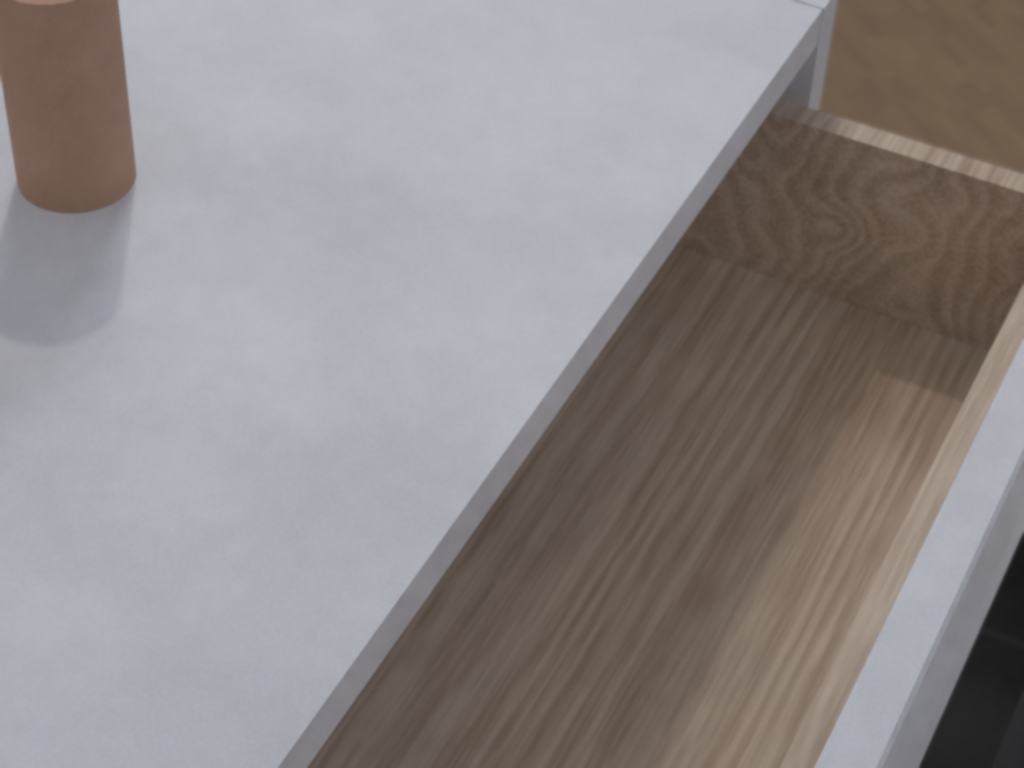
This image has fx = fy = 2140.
Where along the depth axis is the point at (x=567, y=150), counting from the camera? (in cm) Answer in a sentence.
The point at (x=567, y=150) sits about 54.3 cm away.
What is the distance between the camera and the point at (x=753, y=15)? (in cm) Tell me briefly.
Maybe 59.1 cm.
Is the point at (x=186, y=48) in front of the point at (x=379, y=394), as seen from the camera? Answer yes or no.
No.
Depth to the point at (x=61, y=679), please. (in cm) Answer in a sentence.
It's about 41.4 cm away.
Measure the point at (x=567, y=150) to the point at (x=379, y=394), straight line. (in cm) Tell me briefly.
Roughly 10.1 cm in a straight line.
Looking at this photo, what's the depth of the point at (x=280, y=49)? (in cm) Tell me briefly.
57.1 cm, roughly.
How far away does the point at (x=542, y=2) sit from the point where this was shot? (in cm) Tell me briefly.
Roughly 59.2 cm from the viewpoint.
